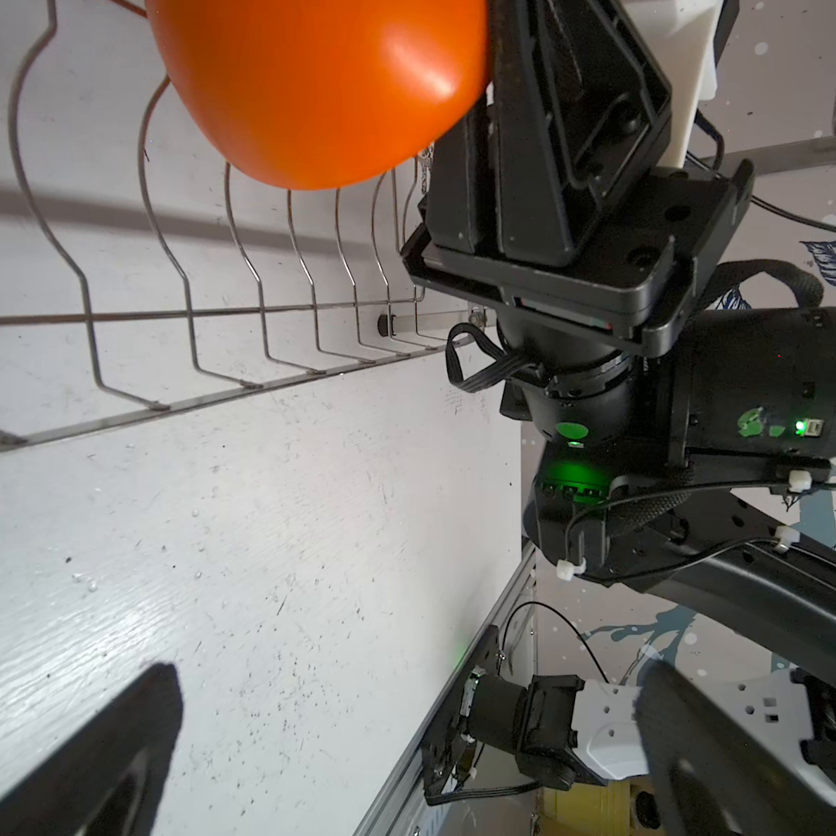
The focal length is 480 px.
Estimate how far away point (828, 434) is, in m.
0.176
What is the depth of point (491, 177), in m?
0.138
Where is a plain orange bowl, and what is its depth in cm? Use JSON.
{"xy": [318, 89], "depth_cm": 10.6}
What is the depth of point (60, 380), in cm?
17.6
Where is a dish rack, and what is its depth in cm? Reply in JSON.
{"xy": [341, 344], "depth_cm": 32.3}
